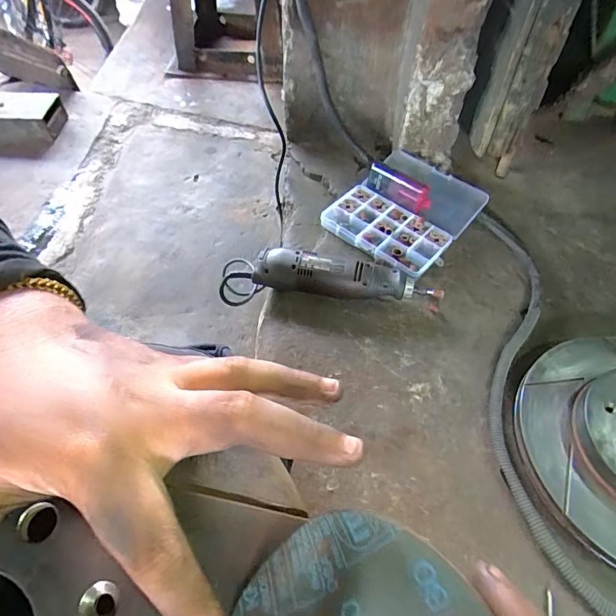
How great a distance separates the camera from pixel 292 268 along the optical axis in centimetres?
53.3

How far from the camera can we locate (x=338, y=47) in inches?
25.56

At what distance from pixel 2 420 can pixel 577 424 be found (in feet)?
1.57

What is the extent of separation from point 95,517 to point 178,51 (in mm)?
1566

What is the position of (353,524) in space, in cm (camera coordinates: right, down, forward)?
(1.6, 7.6, 14.8)

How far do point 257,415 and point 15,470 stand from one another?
3.10 inches

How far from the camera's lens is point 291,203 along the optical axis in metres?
0.69

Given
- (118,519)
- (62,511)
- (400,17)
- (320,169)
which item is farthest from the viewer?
(320,169)

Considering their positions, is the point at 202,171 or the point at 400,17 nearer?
the point at 400,17

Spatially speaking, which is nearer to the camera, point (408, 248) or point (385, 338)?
point (385, 338)

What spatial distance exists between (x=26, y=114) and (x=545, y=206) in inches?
50.61

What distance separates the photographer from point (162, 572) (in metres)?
0.14

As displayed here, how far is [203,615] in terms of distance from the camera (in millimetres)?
139

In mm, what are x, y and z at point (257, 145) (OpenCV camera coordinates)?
(-136, -437, 1157)

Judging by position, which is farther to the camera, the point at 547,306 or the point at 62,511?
the point at 547,306

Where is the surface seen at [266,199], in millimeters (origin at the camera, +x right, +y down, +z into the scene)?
(-97, -254, 1003)

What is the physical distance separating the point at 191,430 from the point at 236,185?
0.97 m

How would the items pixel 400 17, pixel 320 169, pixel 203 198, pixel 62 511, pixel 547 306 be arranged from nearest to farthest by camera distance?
pixel 62 511 < pixel 547 306 < pixel 400 17 < pixel 320 169 < pixel 203 198

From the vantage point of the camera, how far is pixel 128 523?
13.5cm

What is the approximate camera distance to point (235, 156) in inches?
44.81

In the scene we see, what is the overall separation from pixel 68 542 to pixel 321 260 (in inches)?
16.39

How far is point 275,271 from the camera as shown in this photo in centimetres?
54.1

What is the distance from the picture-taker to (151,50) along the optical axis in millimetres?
1489
